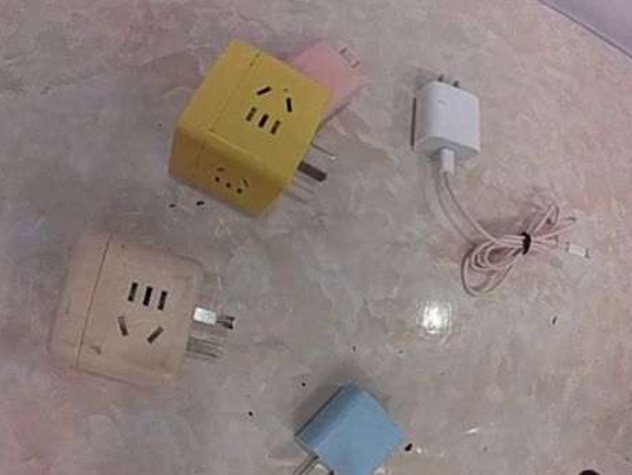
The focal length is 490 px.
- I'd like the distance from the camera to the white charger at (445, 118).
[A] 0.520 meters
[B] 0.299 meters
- B
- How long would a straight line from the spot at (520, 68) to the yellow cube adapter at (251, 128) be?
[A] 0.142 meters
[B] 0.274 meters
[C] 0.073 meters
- B
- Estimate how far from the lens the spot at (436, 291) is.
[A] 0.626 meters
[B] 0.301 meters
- B
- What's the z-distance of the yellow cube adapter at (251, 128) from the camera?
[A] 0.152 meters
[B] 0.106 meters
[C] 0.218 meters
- C
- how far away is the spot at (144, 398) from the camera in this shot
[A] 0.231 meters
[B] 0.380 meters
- A
